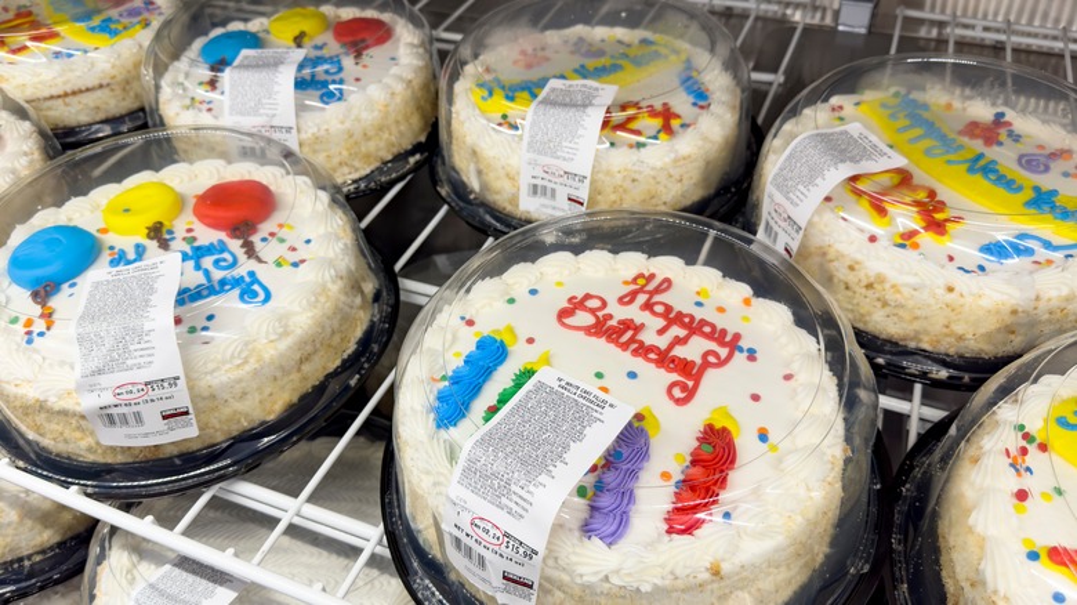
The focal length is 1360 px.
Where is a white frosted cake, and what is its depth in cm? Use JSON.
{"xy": [684, 437], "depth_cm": 83.6}
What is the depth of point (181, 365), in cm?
89.0
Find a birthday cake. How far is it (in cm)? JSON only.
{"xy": [637, 130], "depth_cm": 101.3}
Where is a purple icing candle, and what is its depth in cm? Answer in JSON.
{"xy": [617, 485], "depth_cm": 80.5}
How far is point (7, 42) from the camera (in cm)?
115.2
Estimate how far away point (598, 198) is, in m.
1.017
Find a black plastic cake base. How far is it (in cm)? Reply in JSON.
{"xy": [508, 223], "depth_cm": 105.3}
